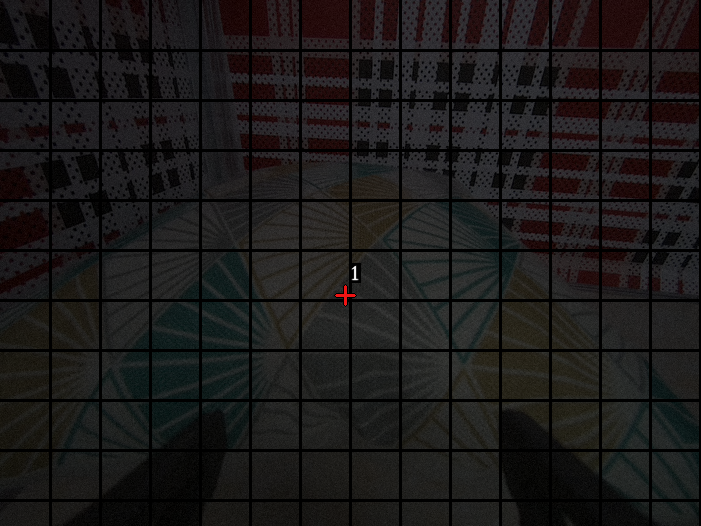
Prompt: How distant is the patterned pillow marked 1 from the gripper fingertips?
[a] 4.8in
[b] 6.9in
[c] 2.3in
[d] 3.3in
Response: c

